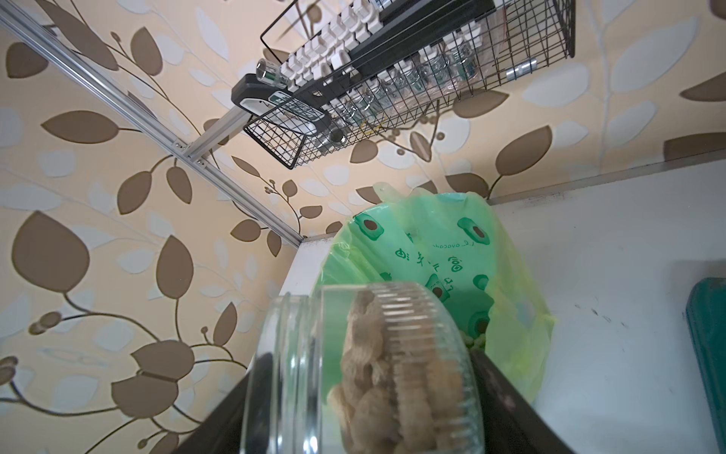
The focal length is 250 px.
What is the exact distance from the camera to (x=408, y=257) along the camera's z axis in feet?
1.249

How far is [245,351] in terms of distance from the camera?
30.64 inches

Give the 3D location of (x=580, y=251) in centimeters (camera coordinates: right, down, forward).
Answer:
(33.6, 4.4, 40.3)

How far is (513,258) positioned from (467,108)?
31.5 centimetres

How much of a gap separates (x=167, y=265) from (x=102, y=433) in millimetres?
334

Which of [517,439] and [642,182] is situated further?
[642,182]

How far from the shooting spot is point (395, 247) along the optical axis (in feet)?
1.224

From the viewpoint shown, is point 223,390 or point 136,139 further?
point 223,390

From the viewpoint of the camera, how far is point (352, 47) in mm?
239

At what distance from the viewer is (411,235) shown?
343 mm

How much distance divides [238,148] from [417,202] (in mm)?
558

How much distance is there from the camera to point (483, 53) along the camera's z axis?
236 mm

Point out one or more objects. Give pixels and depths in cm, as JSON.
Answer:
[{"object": "moldy peanuts", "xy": [376, 377], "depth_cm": 6.6}]

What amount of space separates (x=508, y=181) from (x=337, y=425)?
1.876ft

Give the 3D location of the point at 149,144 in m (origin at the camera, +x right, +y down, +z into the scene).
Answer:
(-0.574, -0.190, 0.664)

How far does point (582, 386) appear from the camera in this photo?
12.65 inches

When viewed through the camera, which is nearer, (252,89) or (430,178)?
(252,89)

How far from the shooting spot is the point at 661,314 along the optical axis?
315 millimetres
